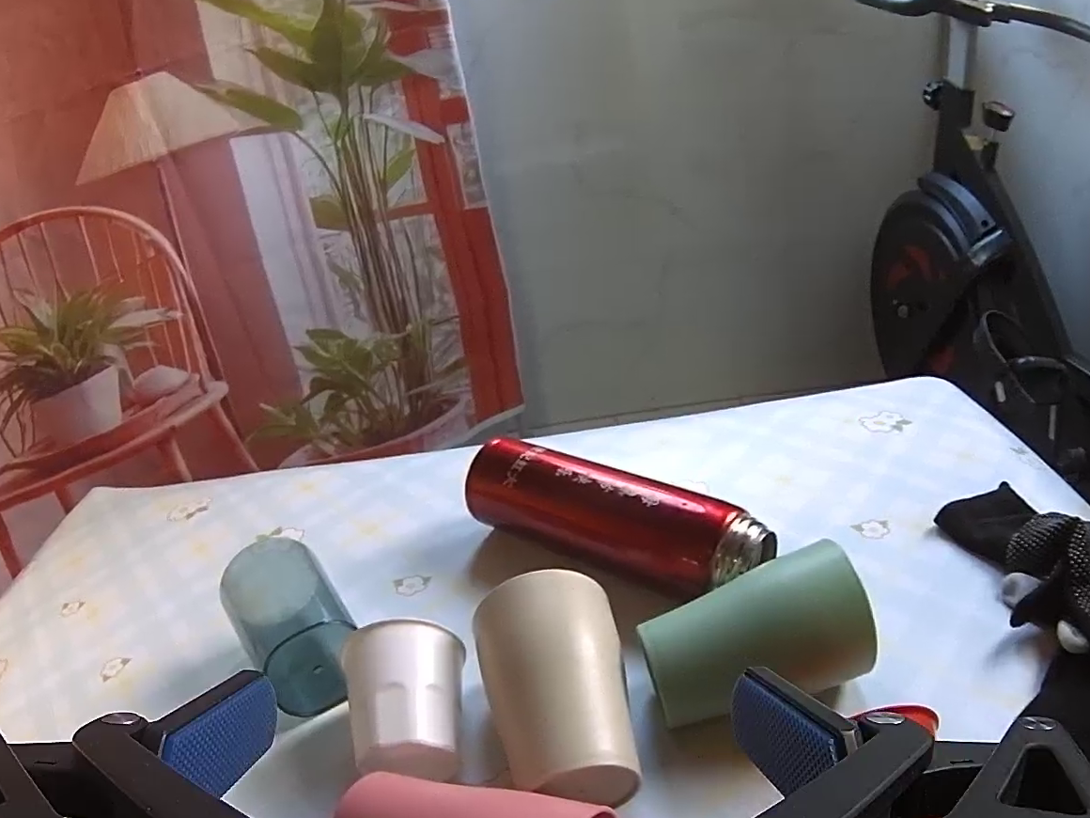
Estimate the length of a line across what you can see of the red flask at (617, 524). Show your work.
True size ≈ 5.6 cm
Edges: (603, 568), (635, 474)
Size in the image = √((635 - 603)² + (568 - 474)²) = 99 px
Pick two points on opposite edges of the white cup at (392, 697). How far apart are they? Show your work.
True size ≈ 5.3 cm
Edges: (348, 695), (461, 702)
Size in the image = √((461 - 348)² + (702 - 695)²) = 113 px
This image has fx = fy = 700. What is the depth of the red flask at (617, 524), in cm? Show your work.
Distance from the camera = focal length · true size / size in the image = 700 · 5.6 / 99 = 39.6 cm
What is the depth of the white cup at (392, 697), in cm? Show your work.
Distance from the camera = focal length · true size / size in the image = 700 · 5.3 / 113 = 32.8 cm
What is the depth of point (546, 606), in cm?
31.2
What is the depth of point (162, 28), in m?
0.674
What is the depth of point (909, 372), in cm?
113.0
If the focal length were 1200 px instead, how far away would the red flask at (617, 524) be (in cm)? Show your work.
Distance from the camera = focal length · true size / size in the image = 1200 · 5.6 / 99 = 67.9 cm
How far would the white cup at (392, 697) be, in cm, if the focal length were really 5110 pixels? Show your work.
Distance from the camera = focal length · true size / size in the image = 5110 · 5.3 / 113 = 239.7 cm
